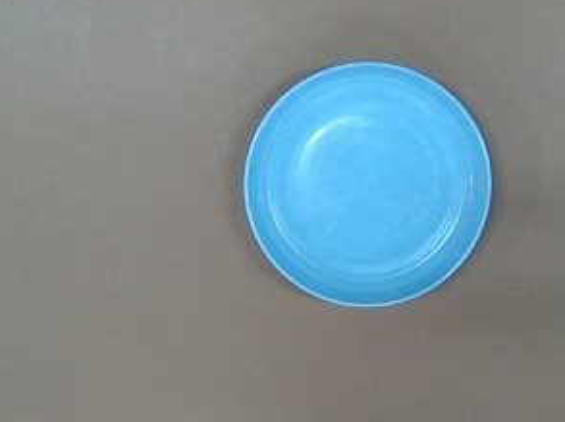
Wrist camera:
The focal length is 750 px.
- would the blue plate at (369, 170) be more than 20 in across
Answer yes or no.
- no
